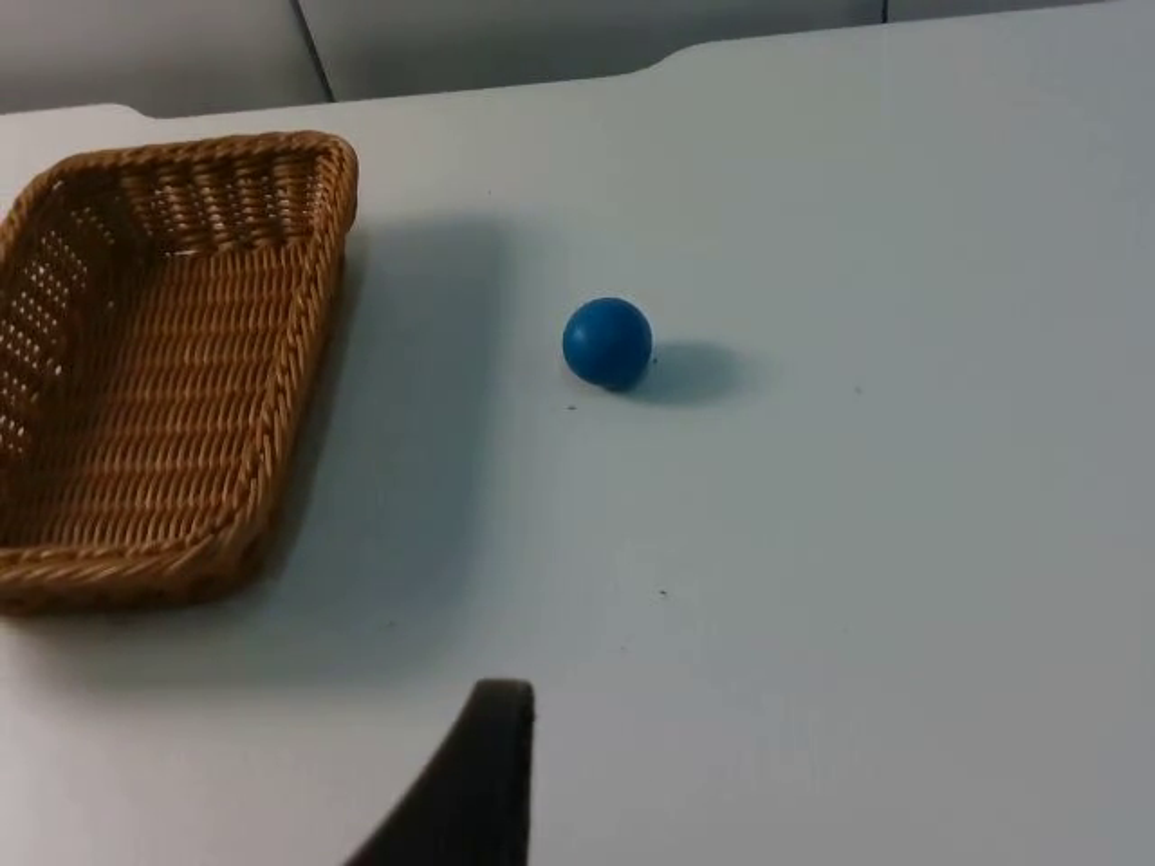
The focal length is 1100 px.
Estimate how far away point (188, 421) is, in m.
0.56
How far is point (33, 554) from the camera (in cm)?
45.3
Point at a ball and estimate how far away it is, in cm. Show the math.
Location: (607, 341)
Edge pixels: (567, 321), (650, 362)
Apparent size = sqrt((650 - 567)^2 + (362 - 321)^2) = 93 px
Real size: about 4.4 cm
Depth = focal length * real size / apparent size = 1100 * 4.4 / 93 = 52.0 cm
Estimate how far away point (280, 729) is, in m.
0.44
